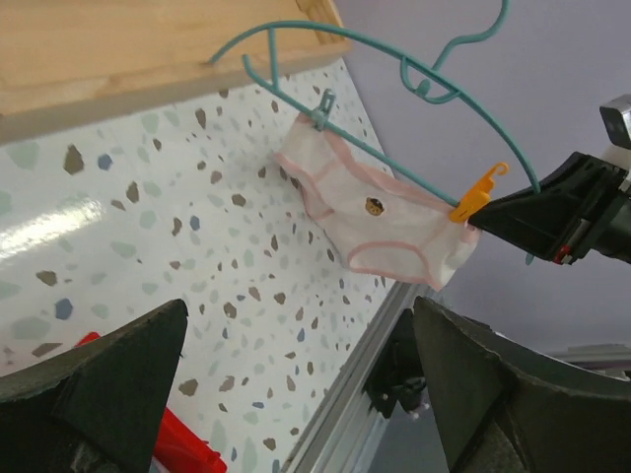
Estimate depth: point 490,101. [centimetres] Roughly is fine. Use a full sentence.
=> Seen from the camera, point 490,101 lies at a depth of 67 cm.
Estimate depth: point 25,430. [centimetres] Roughly is fine. Use a full sentence.
=> Seen from the camera, point 25,430 lies at a depth of 7 cm.
Estimate depth: point 247,456. [centimetres] Roughly is fine. Use a full sentence.
=> Seen from the camera, point 247,456 lies at a depth of 38 cm.
